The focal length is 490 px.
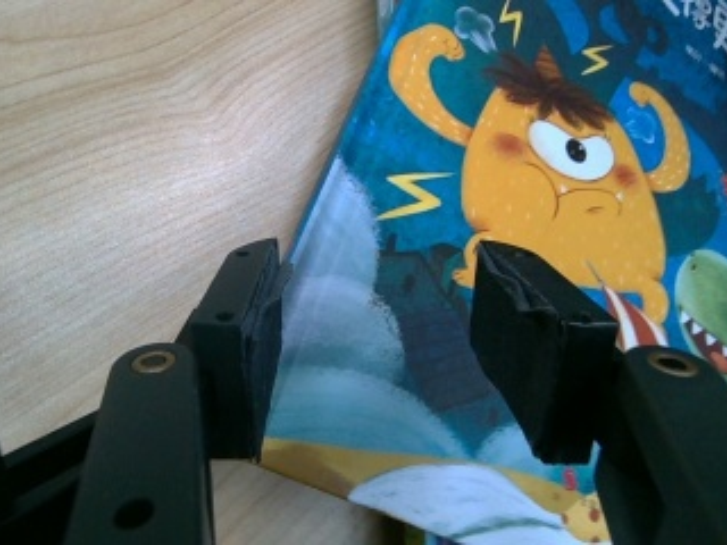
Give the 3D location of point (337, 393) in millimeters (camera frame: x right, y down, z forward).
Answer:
(-6, 28, 114)

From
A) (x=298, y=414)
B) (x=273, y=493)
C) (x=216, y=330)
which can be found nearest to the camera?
(x=216, y=330)

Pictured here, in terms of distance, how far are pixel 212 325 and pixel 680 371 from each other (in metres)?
0.07

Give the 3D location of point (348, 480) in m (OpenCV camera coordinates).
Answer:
(-0.004, 0.047, 0.111)

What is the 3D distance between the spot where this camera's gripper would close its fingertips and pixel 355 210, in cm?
2.4

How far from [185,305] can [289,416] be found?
0.05m

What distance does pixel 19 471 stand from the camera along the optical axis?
2.31 inches

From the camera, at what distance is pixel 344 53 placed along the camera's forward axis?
0.569ft

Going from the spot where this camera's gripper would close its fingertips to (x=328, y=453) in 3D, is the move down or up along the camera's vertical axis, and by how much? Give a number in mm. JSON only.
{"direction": "down", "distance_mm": 39}

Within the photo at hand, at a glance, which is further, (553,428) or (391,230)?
(391,230)

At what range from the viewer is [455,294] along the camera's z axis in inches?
5.26

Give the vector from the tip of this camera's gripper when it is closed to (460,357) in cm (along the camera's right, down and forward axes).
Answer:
(2.3, 2.0, 1.8)

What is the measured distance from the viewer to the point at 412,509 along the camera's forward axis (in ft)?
0.38

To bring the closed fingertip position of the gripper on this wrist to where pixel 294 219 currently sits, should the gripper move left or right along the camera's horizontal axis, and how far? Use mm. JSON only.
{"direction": "left", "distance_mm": 23}

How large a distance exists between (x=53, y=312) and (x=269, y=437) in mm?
64

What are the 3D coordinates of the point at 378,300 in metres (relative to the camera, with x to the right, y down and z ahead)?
(0.003, 0.007, 0.124)

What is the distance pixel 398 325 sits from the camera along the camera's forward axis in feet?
0.41

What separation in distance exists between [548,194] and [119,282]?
0.421ft

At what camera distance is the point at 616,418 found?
0.07m

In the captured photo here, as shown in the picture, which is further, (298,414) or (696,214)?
(696,214)

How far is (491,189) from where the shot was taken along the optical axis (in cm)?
14.7

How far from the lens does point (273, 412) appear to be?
4.24 inches

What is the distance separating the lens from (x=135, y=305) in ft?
0.42

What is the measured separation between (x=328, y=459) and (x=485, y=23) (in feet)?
0.47

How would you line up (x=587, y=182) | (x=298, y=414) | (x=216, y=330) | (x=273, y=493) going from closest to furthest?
(x=216, y=330), (x=298, y=414), (x=273, y=493), (x=587, y=182)

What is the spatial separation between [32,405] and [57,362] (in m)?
0.01
